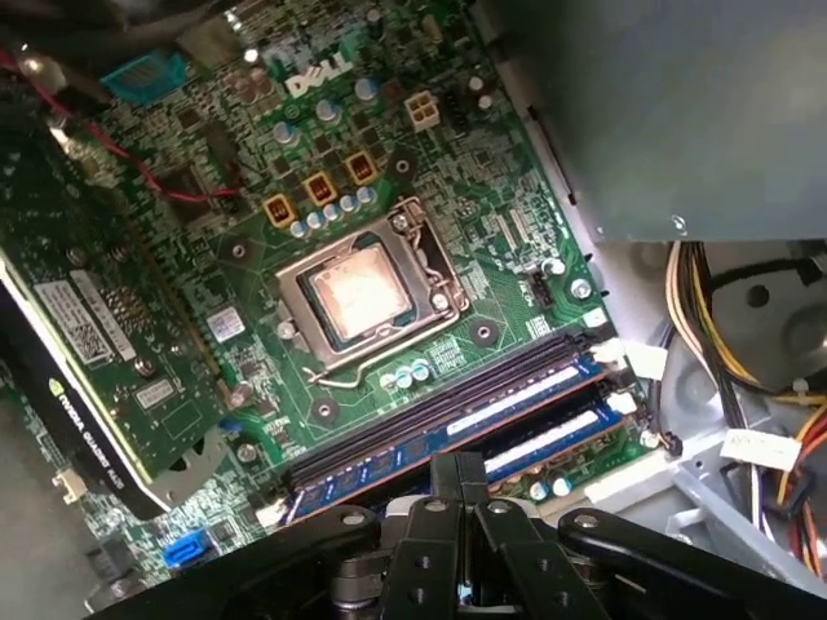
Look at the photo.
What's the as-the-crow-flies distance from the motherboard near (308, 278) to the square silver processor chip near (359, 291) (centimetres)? 2.2 centimeters
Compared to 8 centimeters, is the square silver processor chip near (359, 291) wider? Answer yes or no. No
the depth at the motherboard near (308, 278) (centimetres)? 20.6 centimeters
